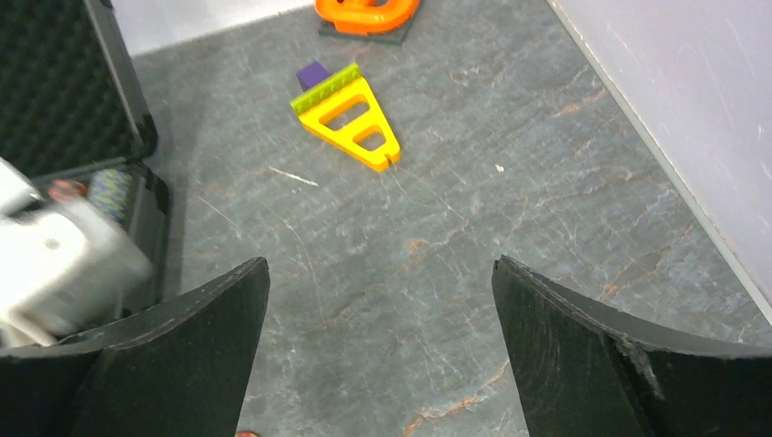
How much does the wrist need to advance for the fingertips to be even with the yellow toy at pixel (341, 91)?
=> 34.6cm.
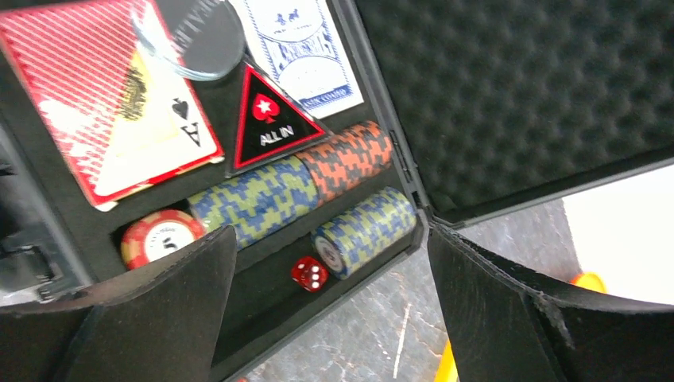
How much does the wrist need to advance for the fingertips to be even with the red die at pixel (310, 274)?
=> 2.0cm.
